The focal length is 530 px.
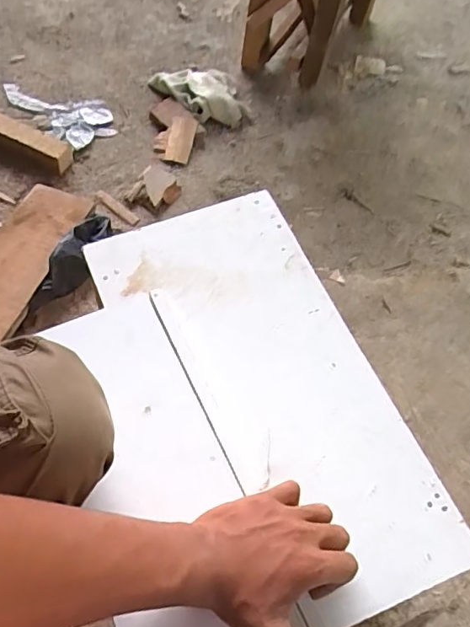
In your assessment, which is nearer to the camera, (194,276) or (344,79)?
(194,276)

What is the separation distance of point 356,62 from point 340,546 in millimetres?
1109

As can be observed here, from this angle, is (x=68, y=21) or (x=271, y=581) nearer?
(x=271, y=581)

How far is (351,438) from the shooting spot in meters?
0.50

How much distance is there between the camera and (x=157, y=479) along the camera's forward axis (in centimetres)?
43.7

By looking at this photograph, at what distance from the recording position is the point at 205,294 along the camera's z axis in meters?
0.56

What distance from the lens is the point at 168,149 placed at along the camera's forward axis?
101.9cm

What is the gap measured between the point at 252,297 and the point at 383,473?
0.21 metres

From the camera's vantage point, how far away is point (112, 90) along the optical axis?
109.8cm

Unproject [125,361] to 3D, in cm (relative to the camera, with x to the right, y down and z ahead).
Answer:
(-10.6, 4.6, 49.9)

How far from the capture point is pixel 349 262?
953mm

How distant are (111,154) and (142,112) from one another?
12.7cm

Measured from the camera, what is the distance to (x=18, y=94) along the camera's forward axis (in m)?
1.04

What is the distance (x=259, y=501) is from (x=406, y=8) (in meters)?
1.37

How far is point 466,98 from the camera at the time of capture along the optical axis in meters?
1.22

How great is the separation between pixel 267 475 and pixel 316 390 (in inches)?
3.87

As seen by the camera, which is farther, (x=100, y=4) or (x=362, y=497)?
(x=100, y=4)

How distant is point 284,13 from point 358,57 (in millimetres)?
193

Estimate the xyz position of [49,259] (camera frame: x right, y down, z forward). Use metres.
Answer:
(-0.296, -0.084, 0.816)

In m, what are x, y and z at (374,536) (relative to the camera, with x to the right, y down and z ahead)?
(0.116, 0.189, 0.458)

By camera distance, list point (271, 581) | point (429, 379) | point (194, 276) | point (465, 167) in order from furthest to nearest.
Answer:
point (465, 167) > point (429, 379) > point (194, 276) > point (271, 581)

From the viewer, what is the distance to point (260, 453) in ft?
1.58

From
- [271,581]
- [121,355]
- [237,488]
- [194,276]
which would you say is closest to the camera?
[271,581]
